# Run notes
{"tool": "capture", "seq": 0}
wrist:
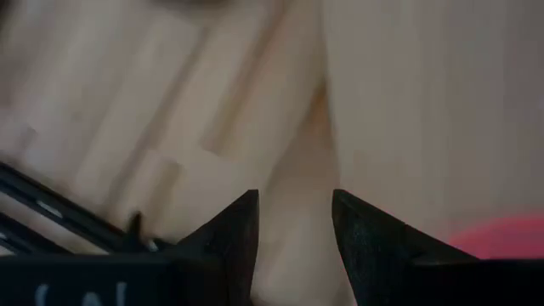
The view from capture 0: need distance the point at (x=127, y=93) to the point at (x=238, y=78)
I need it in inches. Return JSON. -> {"result_in": 5.2}
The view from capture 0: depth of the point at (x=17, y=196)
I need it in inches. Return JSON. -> {"result_in": 12.4}
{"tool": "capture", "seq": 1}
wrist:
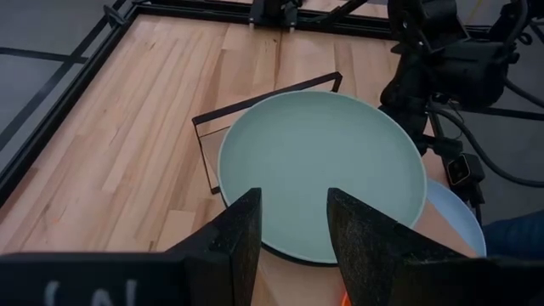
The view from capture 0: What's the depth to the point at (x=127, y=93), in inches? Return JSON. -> {"result_in": 12.7}
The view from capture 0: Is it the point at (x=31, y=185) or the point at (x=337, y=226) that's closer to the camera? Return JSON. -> {"result": "point at (x=337, y=226)"}
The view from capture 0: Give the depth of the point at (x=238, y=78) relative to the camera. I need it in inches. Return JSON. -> {"result_in": 12.3}
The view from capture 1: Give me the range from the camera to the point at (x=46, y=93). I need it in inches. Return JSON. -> {"result_in": 69.5}
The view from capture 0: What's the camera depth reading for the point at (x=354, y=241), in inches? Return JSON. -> {"result_in": 3.3}
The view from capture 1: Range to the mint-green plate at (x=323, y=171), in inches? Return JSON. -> {"result_in": 11.1}
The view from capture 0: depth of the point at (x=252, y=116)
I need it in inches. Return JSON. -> {"result_in": 12.3}
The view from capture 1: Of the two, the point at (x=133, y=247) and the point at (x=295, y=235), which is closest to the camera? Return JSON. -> {"result": "point at (x=295, y=235)"}
